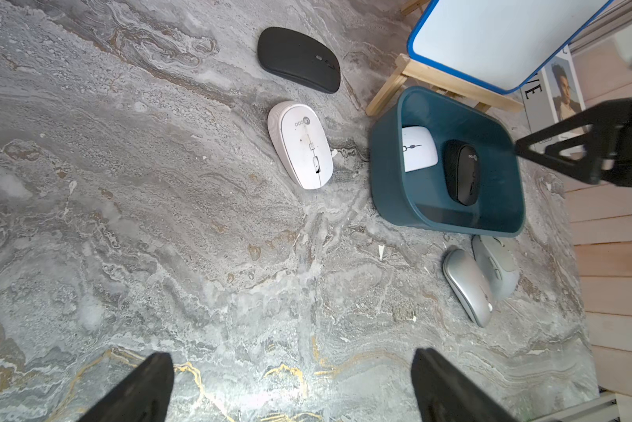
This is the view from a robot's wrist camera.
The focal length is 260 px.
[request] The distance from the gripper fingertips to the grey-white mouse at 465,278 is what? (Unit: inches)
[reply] approx. 14.5 in
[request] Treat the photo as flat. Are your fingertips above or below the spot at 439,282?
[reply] below
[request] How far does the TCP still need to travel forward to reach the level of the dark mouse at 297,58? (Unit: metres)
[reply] approx. 0.289 m
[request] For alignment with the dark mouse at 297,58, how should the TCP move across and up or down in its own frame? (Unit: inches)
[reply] 0.2 in right / 3.7 in up
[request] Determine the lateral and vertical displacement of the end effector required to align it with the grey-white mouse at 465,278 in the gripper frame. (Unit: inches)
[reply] 9.5 in right / 6.3 in down
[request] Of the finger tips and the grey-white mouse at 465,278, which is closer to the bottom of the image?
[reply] the finger tips
